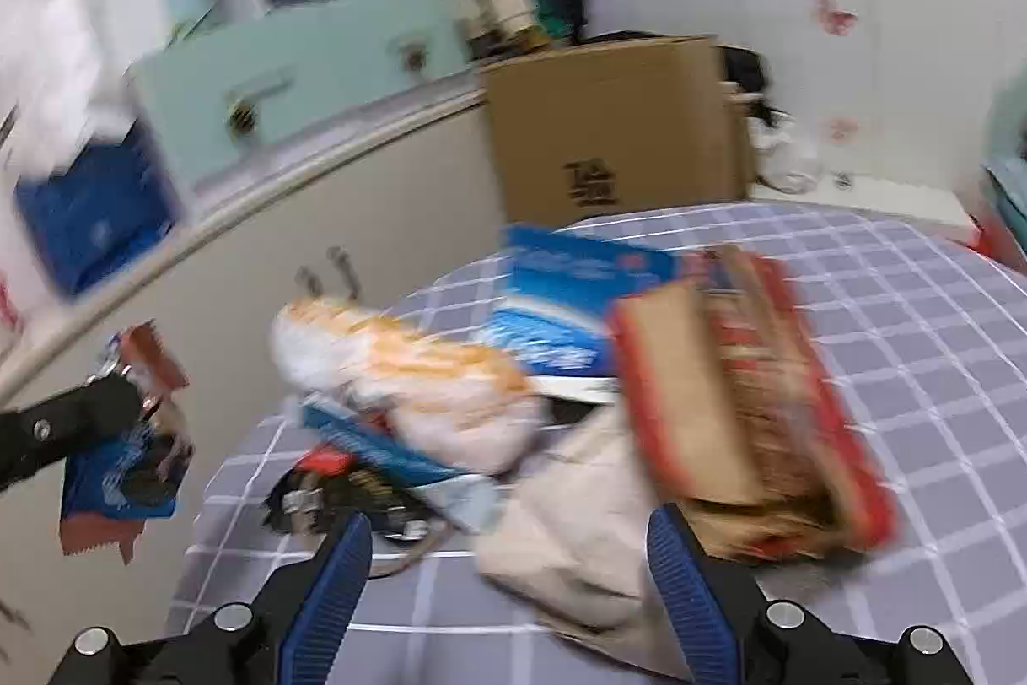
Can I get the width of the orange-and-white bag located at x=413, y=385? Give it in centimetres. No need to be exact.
5
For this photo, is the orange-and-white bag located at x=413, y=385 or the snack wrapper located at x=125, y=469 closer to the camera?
snack wrapper
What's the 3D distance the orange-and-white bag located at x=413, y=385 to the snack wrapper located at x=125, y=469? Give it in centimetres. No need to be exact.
12
